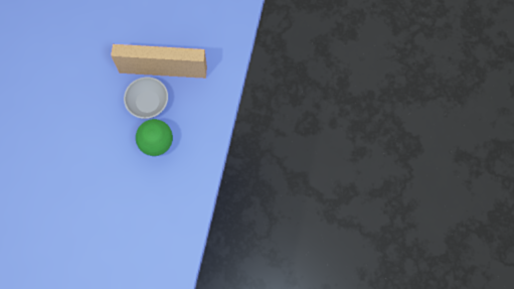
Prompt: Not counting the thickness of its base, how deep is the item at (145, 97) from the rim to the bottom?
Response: 0.021 metres

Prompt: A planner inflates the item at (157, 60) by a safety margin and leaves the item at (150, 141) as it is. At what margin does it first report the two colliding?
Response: 0.099 metres

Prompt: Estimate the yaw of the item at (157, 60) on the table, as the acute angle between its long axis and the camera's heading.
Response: 89°

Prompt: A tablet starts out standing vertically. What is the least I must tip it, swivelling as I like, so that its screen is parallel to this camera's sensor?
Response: 74°

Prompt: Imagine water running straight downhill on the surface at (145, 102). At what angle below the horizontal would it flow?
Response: 0°

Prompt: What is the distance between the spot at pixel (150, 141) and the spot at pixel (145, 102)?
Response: 0.110 metres

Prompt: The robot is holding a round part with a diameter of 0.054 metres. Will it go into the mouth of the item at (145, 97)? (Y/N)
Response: Y

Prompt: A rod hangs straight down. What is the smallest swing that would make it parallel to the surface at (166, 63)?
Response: 1°

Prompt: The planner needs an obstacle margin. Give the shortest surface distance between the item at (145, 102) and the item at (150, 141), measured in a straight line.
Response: 0.007 metres

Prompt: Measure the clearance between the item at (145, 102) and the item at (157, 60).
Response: 0.015 metres

